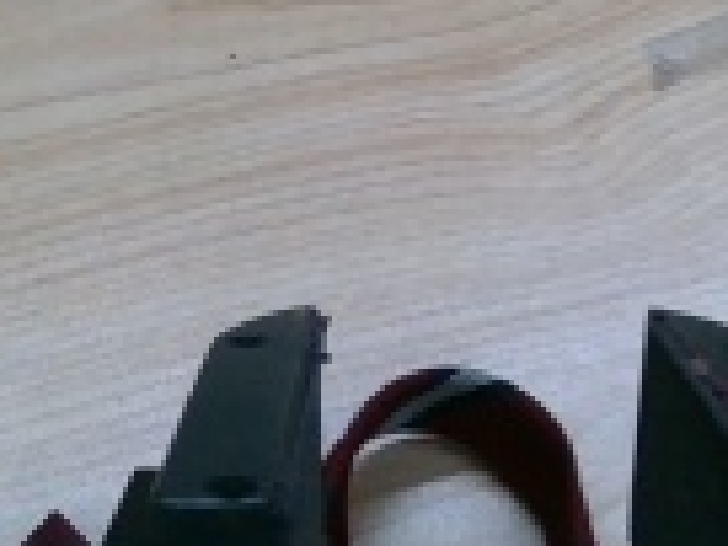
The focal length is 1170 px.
What distance separates point x=703, y=398 from the camera?
8.8 centimeters
What is the distance between the camera and point x=414, y=40?
19.4 centimeters
Looking at this photo, what's the depth of point x=661, y=66?
19.0 centimeters
How far away does point x=141, y=377 sit from the point where this was shot?
16.3 centimeters
